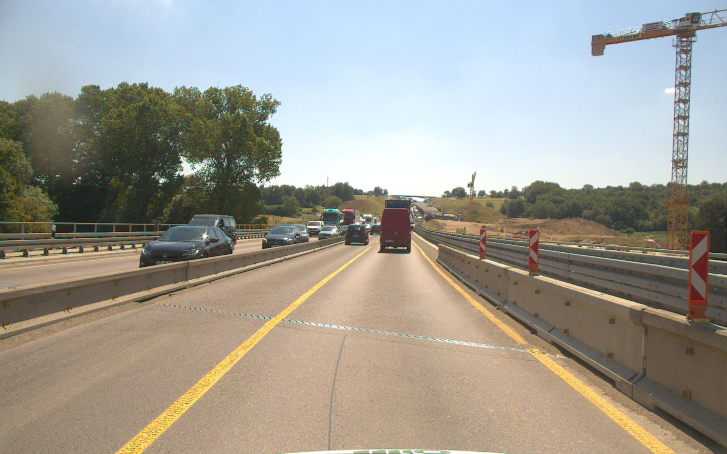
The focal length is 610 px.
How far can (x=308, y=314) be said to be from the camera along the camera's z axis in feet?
34.9

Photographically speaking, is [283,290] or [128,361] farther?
[283,290]

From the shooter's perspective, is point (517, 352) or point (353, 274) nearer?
point (517, 352)

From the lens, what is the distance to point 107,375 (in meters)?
6.04

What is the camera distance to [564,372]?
21.5ft

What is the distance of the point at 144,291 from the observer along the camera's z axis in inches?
465

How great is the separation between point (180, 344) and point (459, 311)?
5.48m

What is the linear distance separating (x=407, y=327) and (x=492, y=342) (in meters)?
1.57

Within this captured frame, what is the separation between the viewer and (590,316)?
23.7 feet

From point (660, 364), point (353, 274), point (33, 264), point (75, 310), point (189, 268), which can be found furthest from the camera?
point (33, 264)

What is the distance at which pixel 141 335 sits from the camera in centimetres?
812

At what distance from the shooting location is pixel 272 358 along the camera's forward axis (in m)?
6.96

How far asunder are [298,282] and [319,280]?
2.55 ft

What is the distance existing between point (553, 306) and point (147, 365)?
18.0 ft

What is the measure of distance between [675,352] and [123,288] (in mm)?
8996

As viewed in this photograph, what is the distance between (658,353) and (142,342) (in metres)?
5.87

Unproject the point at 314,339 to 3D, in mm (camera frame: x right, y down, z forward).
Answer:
(-755, 1510, 8309)

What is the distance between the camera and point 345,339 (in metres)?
8.17

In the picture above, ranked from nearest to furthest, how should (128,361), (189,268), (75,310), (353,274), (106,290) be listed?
(128,361) → (75,310) → (106,290) → (189,268) → (353,274)

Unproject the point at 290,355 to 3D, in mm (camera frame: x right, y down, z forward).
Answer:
(-920, 1473, 7146)

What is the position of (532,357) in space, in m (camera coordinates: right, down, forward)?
(1.96, 1.55, 7.37)

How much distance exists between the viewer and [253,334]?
27.8 ft

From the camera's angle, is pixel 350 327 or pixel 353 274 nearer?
pixel 350 327
